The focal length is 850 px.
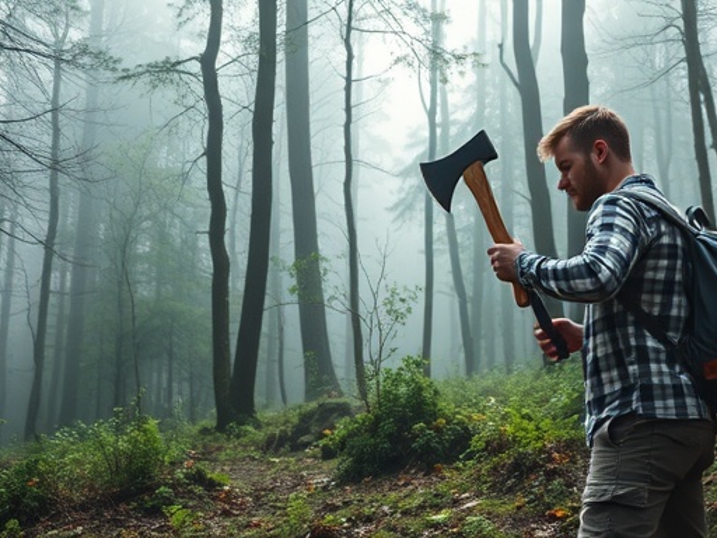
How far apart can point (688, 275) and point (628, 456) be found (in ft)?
1.86

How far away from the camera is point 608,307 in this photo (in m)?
2.60

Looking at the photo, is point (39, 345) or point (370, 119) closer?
point (39, 345)

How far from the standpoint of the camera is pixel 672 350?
2.45 m

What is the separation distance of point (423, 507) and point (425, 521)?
546 millimetres

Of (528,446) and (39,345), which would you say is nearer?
(528,446)

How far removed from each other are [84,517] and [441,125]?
25408 mm

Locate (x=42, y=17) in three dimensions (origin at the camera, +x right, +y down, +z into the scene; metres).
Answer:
(-6.41, -5.11, 17.42)

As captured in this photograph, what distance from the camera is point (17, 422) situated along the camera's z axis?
174ft

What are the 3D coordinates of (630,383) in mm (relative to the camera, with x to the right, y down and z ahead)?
(791, 331, 2457)

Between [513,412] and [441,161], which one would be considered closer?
[441,161]

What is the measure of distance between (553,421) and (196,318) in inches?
1037

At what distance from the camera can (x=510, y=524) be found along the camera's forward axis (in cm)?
582

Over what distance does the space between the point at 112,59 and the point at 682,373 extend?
14.7 metres

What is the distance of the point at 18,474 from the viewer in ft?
24.2

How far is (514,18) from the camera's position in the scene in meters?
17.9

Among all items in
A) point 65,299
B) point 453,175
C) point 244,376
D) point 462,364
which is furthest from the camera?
point 462,364

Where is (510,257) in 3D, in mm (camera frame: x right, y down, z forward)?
(480, -38, 2677)

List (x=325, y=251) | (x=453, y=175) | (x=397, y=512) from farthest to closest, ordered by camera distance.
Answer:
(x=325, y=251), (x=397, y=512), (x=453, y=175)

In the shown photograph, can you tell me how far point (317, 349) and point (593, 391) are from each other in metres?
18.5

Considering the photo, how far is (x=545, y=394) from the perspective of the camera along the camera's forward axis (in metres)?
11.6

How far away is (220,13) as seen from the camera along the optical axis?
15.9 m

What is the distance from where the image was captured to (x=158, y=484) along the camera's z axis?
7.87m
